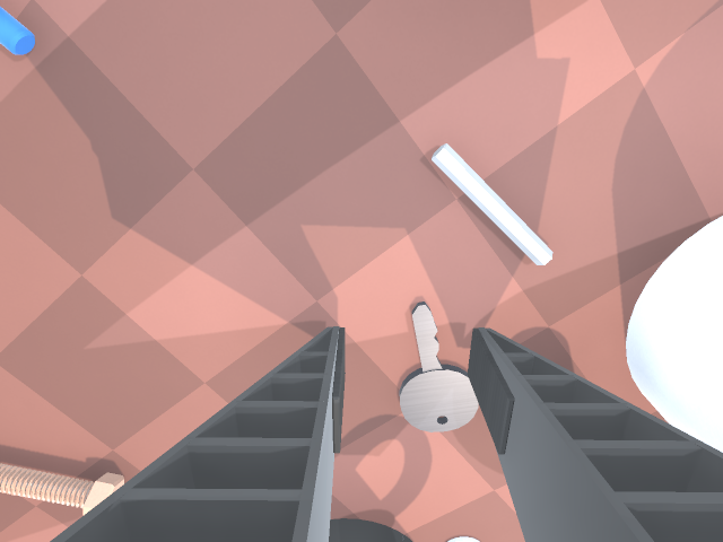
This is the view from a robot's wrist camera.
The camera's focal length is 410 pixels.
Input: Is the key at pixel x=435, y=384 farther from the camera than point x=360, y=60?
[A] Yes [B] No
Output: A
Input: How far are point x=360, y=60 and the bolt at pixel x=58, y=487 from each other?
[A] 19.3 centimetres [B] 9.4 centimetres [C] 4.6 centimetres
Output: A
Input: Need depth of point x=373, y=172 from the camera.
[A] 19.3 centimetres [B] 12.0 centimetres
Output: B
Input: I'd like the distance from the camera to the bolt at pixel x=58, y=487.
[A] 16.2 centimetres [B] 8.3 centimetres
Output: A
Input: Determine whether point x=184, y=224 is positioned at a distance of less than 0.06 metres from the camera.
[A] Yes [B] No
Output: B
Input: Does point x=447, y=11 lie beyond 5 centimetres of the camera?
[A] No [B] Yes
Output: B
